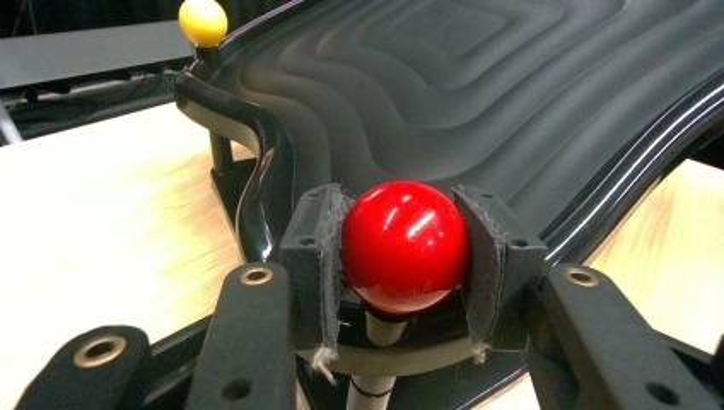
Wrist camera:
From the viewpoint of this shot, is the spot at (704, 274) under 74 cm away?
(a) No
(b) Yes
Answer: (b) Yes
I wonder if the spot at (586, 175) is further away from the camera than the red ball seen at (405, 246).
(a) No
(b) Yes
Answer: (b) Yes
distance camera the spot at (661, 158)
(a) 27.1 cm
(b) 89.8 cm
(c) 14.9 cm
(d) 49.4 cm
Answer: (c) 14.9 cm
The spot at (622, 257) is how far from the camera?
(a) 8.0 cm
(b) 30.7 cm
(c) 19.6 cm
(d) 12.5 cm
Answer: (b) 30.7 cm
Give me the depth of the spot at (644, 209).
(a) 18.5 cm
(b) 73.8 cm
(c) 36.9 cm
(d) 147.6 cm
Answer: (c) 36.9 cm
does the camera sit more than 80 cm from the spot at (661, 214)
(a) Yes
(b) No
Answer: (b) No
